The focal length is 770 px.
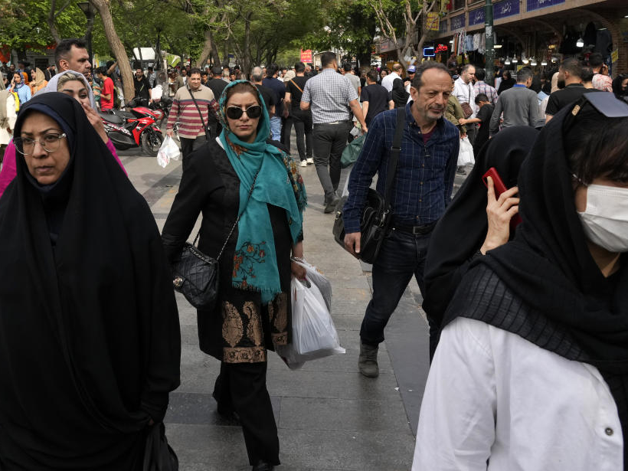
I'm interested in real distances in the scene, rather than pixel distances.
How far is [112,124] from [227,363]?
11.8m

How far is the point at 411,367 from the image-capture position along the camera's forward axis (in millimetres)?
4925

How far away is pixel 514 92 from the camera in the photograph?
32.5 feet

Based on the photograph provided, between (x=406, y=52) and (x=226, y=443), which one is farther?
(x=406, y=52)

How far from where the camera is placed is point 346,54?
180ft

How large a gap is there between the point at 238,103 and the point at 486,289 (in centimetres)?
223

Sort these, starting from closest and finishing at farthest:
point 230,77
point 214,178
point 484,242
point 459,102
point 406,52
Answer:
point 484,242
point 214,178
point 459,102
point 230,77
point 406,52

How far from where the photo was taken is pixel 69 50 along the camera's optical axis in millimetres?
5545

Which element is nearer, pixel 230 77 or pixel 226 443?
pixel 226 443

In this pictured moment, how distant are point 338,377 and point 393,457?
103 centimetres

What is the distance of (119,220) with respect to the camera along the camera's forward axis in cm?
246

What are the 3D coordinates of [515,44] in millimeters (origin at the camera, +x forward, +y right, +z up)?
(34678, 9114, 8647)

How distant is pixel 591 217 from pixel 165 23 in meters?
43.3

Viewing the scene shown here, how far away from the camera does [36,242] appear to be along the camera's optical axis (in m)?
2.35

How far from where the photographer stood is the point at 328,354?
12.6 feet

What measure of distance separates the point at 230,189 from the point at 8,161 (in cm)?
103

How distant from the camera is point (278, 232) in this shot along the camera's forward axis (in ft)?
11.9

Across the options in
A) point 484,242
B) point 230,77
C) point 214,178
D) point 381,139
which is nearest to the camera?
point 484,242

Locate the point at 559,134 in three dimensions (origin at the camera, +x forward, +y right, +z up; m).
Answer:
(1.55, 0.50, 0.20)

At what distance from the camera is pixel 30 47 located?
1774 inches

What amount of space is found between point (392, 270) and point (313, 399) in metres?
0.87

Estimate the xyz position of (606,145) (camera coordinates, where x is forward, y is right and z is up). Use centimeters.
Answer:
(152, 58, 18)

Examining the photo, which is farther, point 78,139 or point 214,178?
point 214,178
